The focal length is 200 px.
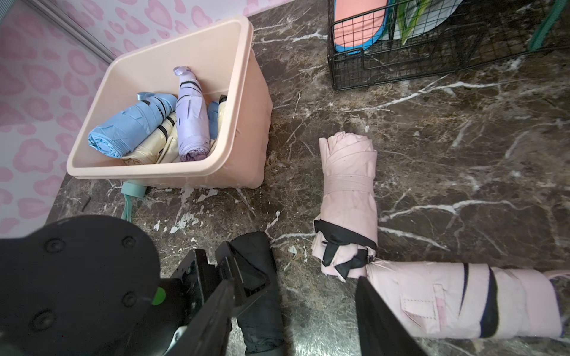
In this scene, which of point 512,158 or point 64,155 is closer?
point 512,158

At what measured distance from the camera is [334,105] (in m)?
0.35

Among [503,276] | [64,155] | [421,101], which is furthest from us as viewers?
[64,155]

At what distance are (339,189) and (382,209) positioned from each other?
3.06 inches

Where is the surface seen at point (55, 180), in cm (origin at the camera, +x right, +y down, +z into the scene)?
(-66.8, 0.5, 58.5)

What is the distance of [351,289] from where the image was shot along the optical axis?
0.846 ft

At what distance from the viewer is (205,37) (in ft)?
0.98

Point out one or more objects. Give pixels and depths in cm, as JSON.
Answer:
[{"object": "teal umbrella", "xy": [133, 190], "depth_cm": 41.9}, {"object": "black folded umbrella", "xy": [262, 311], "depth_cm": 24.9}, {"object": "storage box", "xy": [160, 173], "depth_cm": 22.8}]

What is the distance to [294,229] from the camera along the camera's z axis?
306 millimetres

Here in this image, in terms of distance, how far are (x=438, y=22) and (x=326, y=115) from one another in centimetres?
20.0

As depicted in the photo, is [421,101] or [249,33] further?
[421,101]

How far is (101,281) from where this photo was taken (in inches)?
3.45

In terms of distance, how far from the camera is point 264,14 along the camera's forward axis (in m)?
0.49

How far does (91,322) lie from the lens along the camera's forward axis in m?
0.09

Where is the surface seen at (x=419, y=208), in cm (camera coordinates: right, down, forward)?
(17.9, 3.6, 26.0)

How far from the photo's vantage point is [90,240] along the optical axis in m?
0.09

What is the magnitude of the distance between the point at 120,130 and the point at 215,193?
176mm

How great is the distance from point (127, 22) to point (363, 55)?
70.0 cm
